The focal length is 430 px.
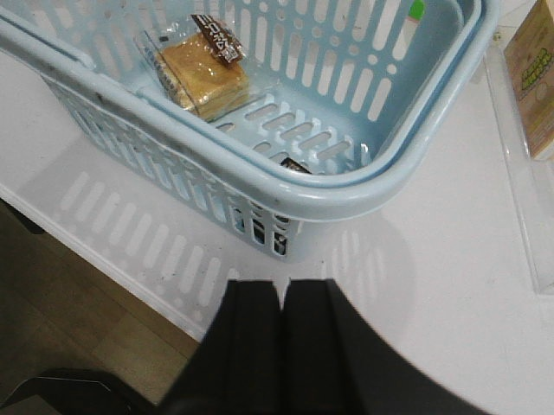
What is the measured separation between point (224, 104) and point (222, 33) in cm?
6.6

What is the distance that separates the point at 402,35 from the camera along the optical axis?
0.352 meters

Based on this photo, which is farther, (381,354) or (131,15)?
(131,15)

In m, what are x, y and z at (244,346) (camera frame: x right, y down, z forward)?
(-0.006, 0.030, 0.085)

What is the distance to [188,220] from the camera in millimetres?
392

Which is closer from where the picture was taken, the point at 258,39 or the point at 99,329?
the point at 258,39

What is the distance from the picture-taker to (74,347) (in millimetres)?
1085

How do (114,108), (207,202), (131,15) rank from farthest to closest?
(131,15) → (207,202) → (114,108)

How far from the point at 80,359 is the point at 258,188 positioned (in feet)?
3.519

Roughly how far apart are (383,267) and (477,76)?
0.898 feet

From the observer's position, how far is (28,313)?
1.119 metres

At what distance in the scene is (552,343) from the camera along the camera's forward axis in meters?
0.359

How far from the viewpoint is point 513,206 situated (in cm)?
42.1

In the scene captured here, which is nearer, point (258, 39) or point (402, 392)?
point (402, 392)

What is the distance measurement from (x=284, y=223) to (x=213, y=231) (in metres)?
0.123

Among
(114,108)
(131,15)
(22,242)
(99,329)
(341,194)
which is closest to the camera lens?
(341,194)

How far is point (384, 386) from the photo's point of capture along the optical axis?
0.071m

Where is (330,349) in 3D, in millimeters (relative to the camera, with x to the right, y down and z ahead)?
(11, 31, 86)

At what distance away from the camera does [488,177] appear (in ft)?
1.427

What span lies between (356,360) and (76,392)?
102.8cm

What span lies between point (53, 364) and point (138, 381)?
0.709 ft

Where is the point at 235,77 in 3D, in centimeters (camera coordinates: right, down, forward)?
(-3.8, -11.7, 41.4)

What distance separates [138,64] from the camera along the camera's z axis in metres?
0.446
